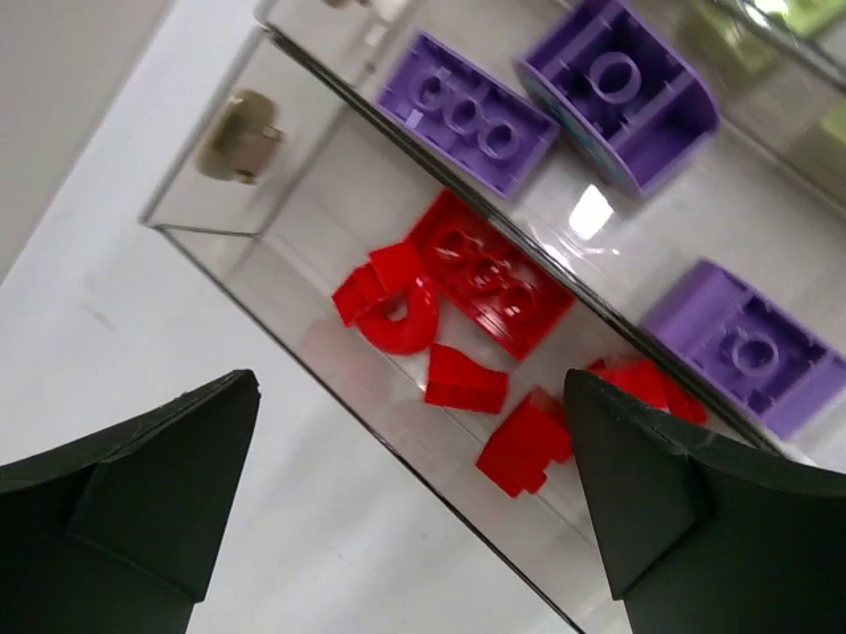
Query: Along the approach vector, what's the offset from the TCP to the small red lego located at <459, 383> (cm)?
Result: 2.7
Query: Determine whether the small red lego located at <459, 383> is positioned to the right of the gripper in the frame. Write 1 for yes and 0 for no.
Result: 1
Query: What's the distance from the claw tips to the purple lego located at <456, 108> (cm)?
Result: 10.4
